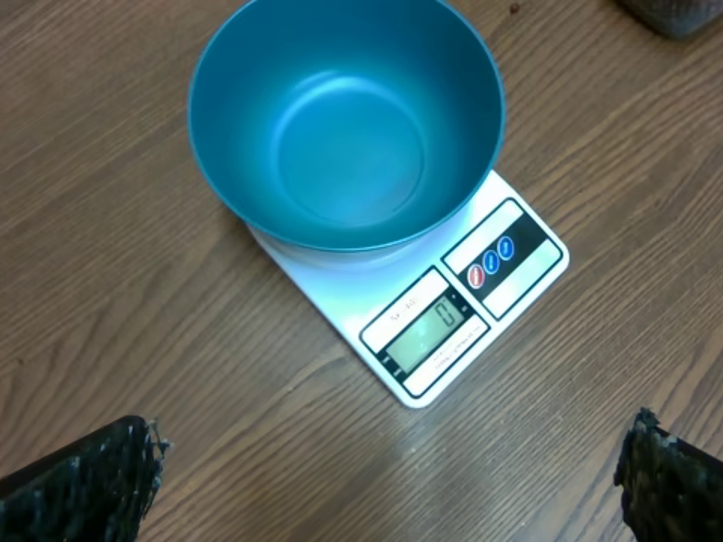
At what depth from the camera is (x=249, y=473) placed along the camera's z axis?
1.002 ft

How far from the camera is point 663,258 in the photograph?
0.335m

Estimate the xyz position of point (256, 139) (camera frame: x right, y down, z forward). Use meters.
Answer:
(-0.065, -0.082, 0.311)

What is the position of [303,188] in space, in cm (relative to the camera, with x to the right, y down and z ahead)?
(-3.6, -5.2, 31.2)

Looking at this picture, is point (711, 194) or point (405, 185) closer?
point (405, 185)

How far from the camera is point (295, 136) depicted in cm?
32.0

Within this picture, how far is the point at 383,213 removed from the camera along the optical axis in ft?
1.006

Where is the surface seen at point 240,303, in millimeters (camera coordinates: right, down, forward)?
(-81, 22, 335)

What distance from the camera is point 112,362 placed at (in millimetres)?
326

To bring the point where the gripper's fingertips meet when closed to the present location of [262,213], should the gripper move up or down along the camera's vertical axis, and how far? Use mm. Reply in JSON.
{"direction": "up", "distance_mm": 68}

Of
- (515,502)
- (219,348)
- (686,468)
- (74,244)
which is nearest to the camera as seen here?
(686,468)

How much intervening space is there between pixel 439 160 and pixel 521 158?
0.283 ft

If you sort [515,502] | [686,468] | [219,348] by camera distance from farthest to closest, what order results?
[219,348] > [515,502] > [686,468]

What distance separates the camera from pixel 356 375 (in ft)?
1.047

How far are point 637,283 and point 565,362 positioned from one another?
79 mm

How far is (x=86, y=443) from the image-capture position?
81mm

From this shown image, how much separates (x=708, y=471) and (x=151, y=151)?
14.98 inches

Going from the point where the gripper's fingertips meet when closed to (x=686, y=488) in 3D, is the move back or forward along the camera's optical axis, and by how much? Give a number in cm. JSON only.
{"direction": "back", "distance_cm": 2.2}

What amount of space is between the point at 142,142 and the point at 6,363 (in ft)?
0.569

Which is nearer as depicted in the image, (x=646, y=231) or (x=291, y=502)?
(x=291, y=502)

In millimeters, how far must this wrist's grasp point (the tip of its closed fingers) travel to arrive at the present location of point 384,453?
226

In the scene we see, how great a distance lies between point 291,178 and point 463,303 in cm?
13.5

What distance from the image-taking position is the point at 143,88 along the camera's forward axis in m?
0.382

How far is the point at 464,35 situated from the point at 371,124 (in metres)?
0.081

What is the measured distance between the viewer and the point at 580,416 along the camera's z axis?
30.9 cm

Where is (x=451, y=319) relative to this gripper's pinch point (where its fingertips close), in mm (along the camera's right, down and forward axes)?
(52, -3, 215)

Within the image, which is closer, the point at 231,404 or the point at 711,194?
the point at 231,404
